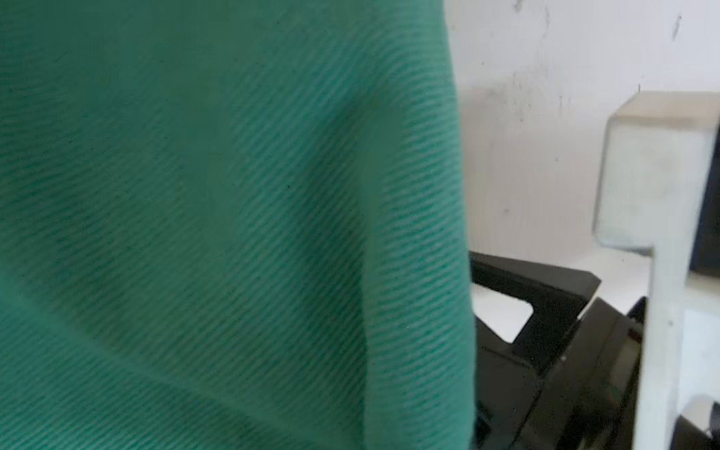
The surface at 38,187 lies at roughly 9.6 centimeters from the camera.
Of the pair the surface at 30,23 and the surface at 520,45, the one farther out is the surface at 520,45.
Seen from the camera, the surface at 668,411 lies at a depth of 9.8 centimeters.
Between the surface at 702,121 and the surface at 547,130, the one lying at greater depth is the surface at 547,130.
The straight-line distance between the surface at 30,23 and the surface at 702,121 is 13.1 centimeters.
Measured point to point, the surface at 668,411 and the surface at 34,103 are 15.0 centimeters apart.
The depth of the surface at 34,103 is 9.8 centimeters.
